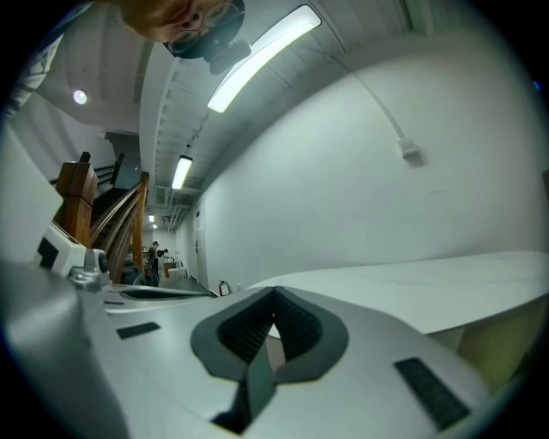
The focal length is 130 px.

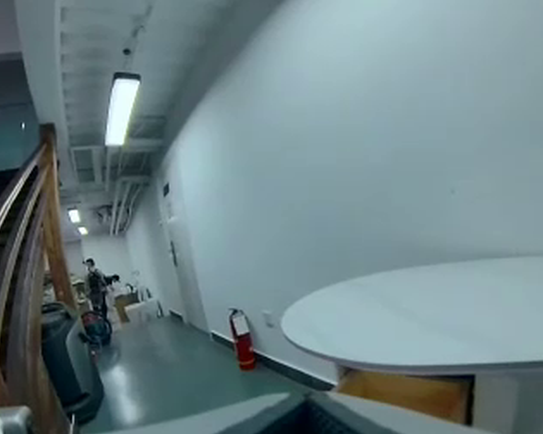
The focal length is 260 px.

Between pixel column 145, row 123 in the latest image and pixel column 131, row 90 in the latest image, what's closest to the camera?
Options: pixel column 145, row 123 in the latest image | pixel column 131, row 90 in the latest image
pixel column 131, row 90 in the latest image
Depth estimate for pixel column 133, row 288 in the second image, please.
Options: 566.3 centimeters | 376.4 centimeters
566.3 centimeters
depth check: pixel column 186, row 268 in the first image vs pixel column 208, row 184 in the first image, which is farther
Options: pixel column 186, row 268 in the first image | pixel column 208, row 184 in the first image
pixel column 186, row 268 in the first image
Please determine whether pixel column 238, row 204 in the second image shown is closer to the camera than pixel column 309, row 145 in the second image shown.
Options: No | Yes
No
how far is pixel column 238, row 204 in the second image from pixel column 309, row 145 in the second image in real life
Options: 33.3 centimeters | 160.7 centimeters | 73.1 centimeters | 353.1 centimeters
73.1 centimeters
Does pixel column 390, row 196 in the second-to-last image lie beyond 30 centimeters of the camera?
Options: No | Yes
Yes
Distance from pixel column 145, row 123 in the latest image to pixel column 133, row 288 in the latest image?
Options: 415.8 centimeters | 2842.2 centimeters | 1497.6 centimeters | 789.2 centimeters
415.8 centimeters
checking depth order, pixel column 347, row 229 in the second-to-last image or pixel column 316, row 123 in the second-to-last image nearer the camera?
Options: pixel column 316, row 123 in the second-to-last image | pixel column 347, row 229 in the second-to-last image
pixel column 347, row 229 in the second-to-last image
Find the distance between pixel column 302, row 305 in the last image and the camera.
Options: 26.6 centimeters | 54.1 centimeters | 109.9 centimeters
54.1 centimeters
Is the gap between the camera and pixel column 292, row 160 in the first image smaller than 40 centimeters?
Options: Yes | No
No
